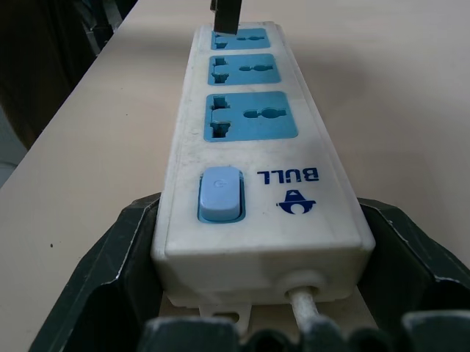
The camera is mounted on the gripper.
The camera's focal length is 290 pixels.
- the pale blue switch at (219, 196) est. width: 10 millimetres
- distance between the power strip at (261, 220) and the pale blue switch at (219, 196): 12 millimetres
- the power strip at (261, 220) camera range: 72 millimetres
